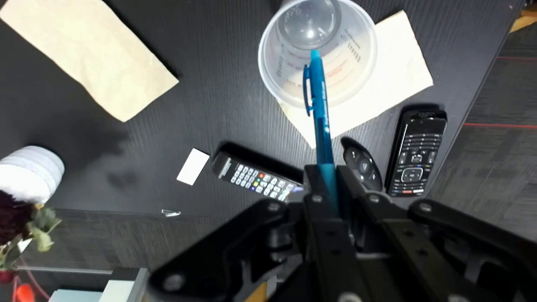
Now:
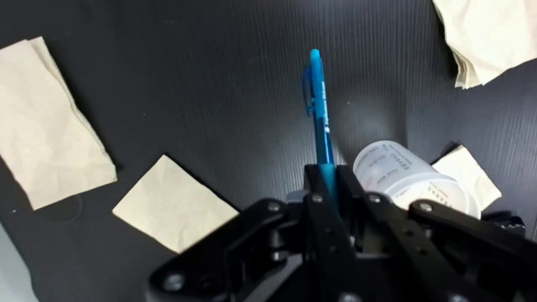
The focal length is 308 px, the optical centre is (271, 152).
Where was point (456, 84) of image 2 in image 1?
out of view
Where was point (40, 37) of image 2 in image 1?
out of view
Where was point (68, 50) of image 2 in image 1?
out of view
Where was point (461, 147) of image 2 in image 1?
[401, 11]
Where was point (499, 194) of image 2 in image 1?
[431, 82]
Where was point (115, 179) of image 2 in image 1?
out of view
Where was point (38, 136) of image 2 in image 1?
out of view
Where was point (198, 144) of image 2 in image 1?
out of view
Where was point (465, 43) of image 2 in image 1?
out of view
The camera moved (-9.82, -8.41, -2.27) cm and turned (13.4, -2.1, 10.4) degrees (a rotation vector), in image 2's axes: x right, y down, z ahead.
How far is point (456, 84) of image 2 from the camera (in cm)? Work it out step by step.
Match in image 1: out of view, so can't triangulate
Depth ≈ 32.3 cm
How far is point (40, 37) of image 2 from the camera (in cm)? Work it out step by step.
Match in image 1: out of view, so can't triangulate
Depth ≈ 29.4 cm
